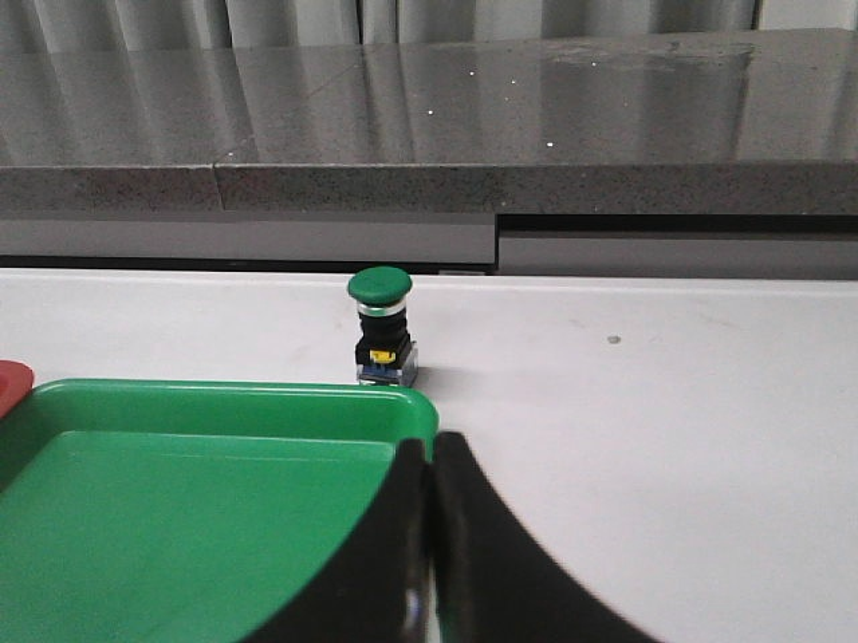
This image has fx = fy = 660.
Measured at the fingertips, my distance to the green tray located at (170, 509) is 271 millimeters.
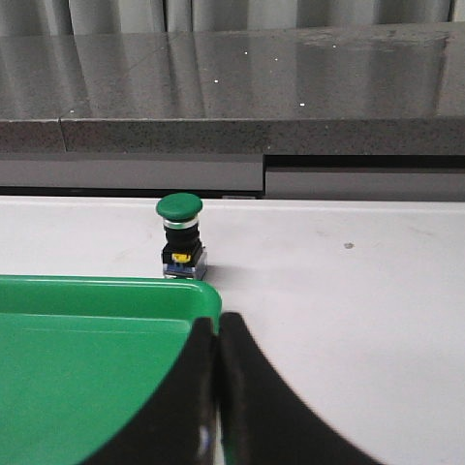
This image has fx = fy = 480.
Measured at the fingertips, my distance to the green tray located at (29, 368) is 270 millimeters.
